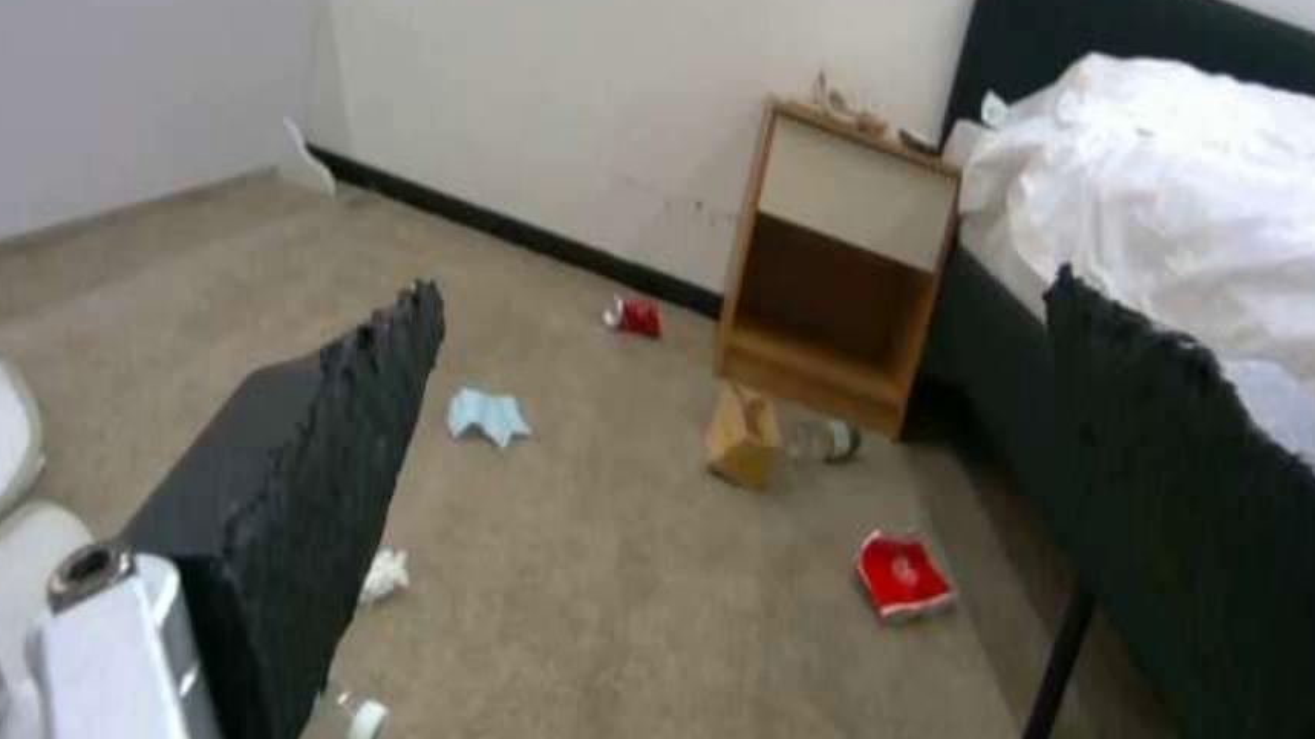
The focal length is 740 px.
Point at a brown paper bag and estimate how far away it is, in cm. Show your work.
Location: (741, 439)
Endpoints: (731, 481), (757, 393)
Size in pixels = √((757 − 731)² + (481 − 393)²) = 92 px
Actual size ≈ 15.5 cm
Depth = focal length × actual size / size in pixels = 740 × 15.5 / 92 = 124.7 cm
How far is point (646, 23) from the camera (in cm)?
171.4
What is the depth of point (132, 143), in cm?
126.7
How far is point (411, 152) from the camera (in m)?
1.794
